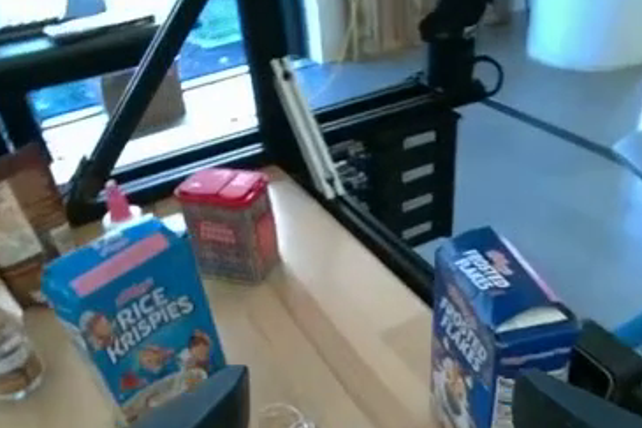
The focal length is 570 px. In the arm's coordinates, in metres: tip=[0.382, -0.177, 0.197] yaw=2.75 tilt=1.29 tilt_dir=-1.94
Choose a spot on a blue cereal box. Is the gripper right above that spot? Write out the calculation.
Blue cereal box: pixel (488, 361)
Going straight down, the gripper lands: below the picture
Gap right in the picture ≈ 0.054 m
Gap up in the picture ≈ 0.109 m
Picture right, in the arm's axes = (cos(yaw), sin(yaw)) = (cos(2.75), sin(2.75)) = (-0.924, 0.382)
Picture up, in the arm's axes = (-sin(yaw), cos(yaw)) = (-0.382, -0.924)
Move = gap right * picture right + gap up * picture up = 0.054 * (-0.924, 0.382) + 0.109 * (-0.382, -0.924) = (-0.092, -0.080) m
New position = tip + move = (0.382, -0.177) + (-0.092, -0.080) = (0.290, -0.257) m
Distance to move = sqrt((-0.092)^2 + (-0.080)^2) = 0.122 m
Lined up (within 0.02 m)? 0.122 >= 0.02, so no
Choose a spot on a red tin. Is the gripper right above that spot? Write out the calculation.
Red tin: pixel (227, 222)
Going straight down, the gripper lands: below the picture
Gap right in the picture ≈ -0.099 m
Gap up in the picture ≈ 0.317 m
Picture right, in the arm's axes = (cos(yaw), sin(yaw)) = (cos(2.75), sin(2.75)) = (-0.924, 0.382)
Picture up, in the arm's axes = (-sin(yaw), cos(yaw)) = (-0.382, -0.924)
Move = gap right * picture right + gap up * picture up = -0.099 * (-0.924, 0.382) + 0.317 * (-0.382, -0.924) = (-0.030, -0.331) m
New position = tip + move = (0.382, -0.177) + (-0.030, -0.331) = (0.352, -0.508) m
Distance to move = sqrt((-0.030)^2 + (-0.331)^2) = 0.332 m
Lined up (within 0.02 m)? 0.332 >= 0.02, so no
